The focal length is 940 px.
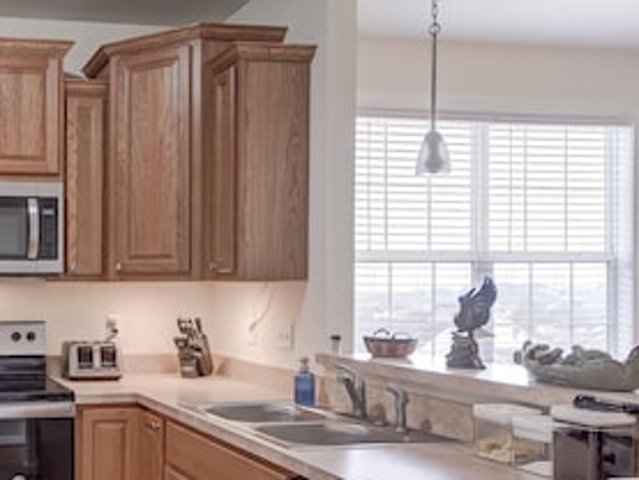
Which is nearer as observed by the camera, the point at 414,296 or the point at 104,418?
the point at 104,418

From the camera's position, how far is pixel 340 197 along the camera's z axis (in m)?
3.69

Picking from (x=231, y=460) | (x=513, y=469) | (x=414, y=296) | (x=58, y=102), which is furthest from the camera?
(x=414, y=296)

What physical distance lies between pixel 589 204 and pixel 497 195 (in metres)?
0.58

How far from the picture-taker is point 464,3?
4.69m

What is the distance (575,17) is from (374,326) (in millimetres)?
1811

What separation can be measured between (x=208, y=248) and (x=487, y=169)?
2112 mm

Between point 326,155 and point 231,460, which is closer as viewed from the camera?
point 231,460

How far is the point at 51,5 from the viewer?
432 centimetres

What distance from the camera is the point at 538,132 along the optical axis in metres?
5.64

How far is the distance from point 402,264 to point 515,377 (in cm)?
258

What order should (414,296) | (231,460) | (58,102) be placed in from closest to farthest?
(231,460)
(58,102)
(414,296)

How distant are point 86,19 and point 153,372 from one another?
1741 mm

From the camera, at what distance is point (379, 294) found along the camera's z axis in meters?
5.24

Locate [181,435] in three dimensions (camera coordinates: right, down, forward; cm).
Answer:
(-49, 69, 329)

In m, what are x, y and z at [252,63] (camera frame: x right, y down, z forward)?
(-0.27, -0.68, 3.76)

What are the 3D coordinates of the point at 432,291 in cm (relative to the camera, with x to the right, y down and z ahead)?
(61, 29, 535)

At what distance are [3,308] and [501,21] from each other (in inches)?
112

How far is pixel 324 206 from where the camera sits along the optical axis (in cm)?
370

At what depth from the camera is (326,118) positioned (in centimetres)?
372

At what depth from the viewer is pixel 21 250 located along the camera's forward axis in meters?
3.94

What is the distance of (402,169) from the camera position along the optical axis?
5323mm
